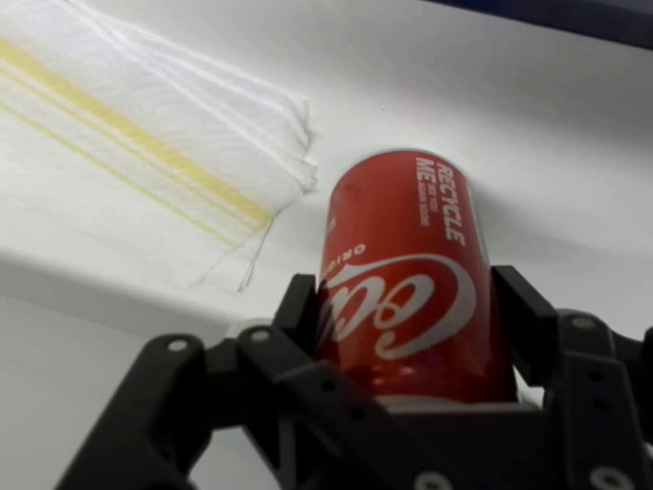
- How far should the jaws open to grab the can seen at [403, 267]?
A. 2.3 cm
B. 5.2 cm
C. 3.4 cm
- B
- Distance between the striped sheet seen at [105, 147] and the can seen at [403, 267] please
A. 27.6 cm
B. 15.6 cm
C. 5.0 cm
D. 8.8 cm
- B
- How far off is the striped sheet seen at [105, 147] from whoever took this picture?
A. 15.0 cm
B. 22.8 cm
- B
